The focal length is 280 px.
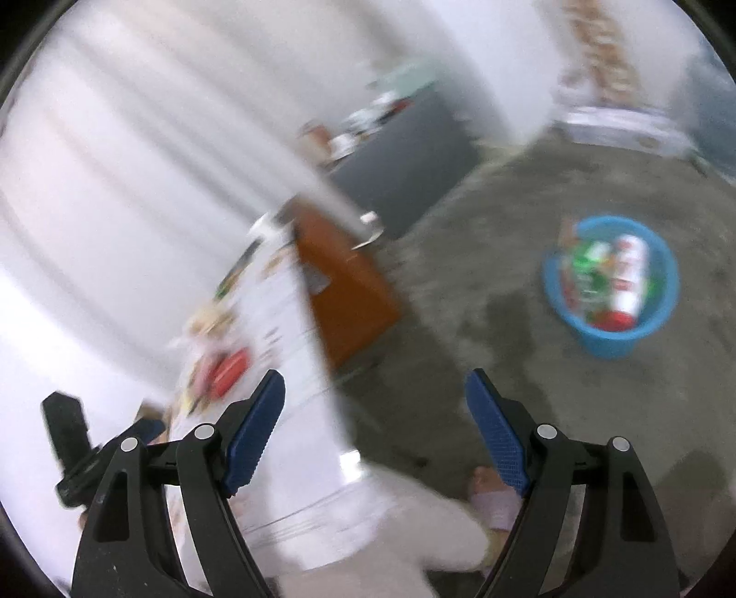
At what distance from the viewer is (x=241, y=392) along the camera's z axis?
346mm

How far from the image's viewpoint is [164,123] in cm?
70.4

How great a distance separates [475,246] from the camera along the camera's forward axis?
895 millimetres

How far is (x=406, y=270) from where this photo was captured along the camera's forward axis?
3.439ft

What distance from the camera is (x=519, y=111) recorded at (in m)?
0.862

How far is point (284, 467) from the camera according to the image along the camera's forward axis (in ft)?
0.724

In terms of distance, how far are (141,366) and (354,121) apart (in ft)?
5.274

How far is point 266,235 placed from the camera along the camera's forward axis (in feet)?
2.543

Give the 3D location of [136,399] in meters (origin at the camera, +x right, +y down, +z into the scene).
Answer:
(-1.310, 0.532, 1.138)

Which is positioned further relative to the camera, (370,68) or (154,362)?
(154,362)

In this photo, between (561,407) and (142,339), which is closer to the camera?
(561,407)

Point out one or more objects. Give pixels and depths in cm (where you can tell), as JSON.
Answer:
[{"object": "grey concrete floor", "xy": [483, 257], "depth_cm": 84.7}, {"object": "orange-brown cabinet", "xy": [345, 285], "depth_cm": 82.5}, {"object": "pale sandal", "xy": [495, 498], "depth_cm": 42.4}, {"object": "blue basket", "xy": [609, 343]}, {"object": "red cap", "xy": [616, 320]}]

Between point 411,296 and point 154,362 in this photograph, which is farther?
point 154,362

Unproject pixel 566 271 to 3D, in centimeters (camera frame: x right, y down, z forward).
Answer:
(36.6, -6.2, 43.3)

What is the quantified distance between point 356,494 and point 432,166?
3.696ft

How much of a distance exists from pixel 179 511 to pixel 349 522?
1.194ft

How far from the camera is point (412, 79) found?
0.829 m

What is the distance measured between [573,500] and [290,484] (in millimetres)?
559
